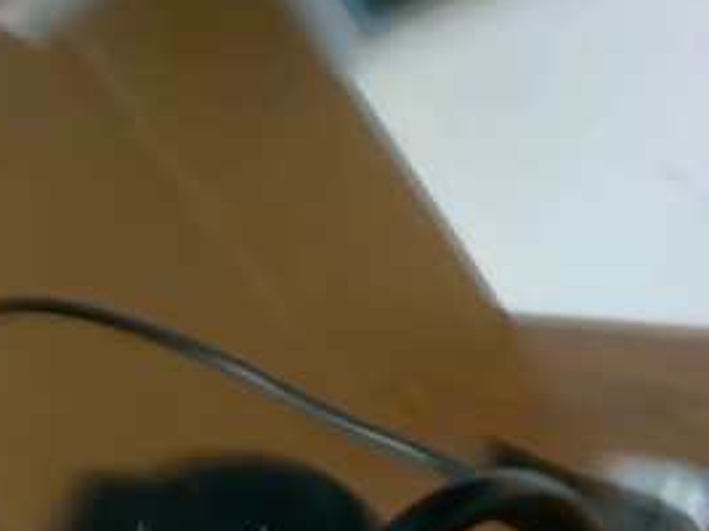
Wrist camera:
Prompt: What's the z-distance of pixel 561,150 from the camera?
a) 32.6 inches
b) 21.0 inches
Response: a) 32.6 inches

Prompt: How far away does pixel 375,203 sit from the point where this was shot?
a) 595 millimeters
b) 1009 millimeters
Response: b) 1009 millimeters

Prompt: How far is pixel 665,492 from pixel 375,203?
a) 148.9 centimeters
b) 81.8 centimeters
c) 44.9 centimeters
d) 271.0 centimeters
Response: b) 81.8 centimeters

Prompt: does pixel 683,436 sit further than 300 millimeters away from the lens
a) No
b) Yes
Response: b) Yes

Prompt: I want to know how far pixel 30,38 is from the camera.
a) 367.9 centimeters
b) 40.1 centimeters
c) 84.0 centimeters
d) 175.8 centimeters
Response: c) 84.0 centimeters

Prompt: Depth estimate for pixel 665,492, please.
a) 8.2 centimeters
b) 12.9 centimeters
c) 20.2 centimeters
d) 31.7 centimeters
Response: c) 20.2 centimeters

